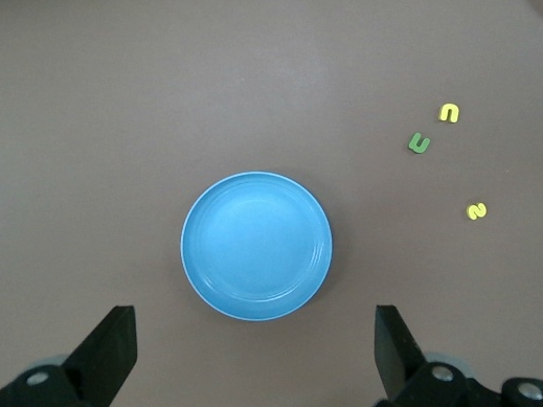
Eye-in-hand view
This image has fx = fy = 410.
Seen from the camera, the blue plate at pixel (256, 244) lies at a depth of 55.1 cm.
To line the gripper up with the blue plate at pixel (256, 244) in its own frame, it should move 2.5 cm to the left and 8.5 cm down.
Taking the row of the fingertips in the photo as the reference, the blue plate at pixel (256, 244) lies above it.
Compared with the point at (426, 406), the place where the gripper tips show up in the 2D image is higher.
